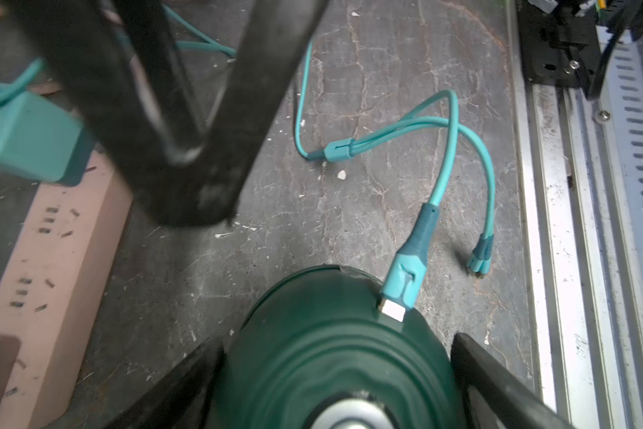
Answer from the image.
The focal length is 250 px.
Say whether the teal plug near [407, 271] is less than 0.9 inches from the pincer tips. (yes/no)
no
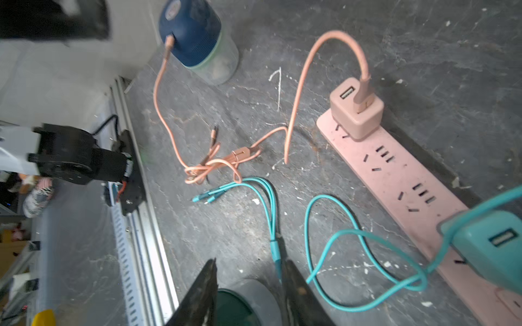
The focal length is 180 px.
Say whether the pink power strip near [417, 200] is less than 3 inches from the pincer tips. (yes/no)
no
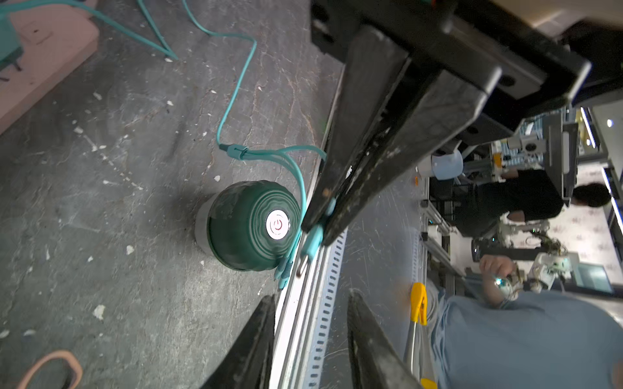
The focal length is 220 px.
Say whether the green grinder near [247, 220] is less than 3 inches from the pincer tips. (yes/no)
no
